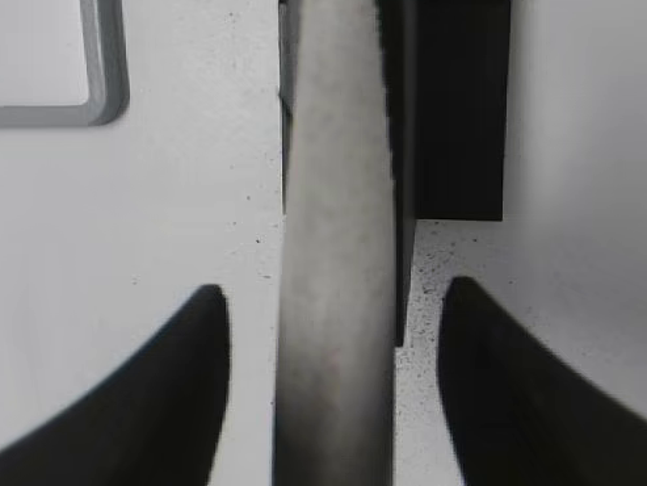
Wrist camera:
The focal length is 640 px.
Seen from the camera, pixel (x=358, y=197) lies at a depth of 0.091 m.
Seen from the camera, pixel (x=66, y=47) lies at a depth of 0.232 m.
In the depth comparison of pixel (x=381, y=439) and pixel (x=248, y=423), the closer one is pixel (x=381, y=439).
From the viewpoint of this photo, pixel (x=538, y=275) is 0.230 m away.
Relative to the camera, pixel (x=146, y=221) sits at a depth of 0.250 m.
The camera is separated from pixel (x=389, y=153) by 0.099 m.
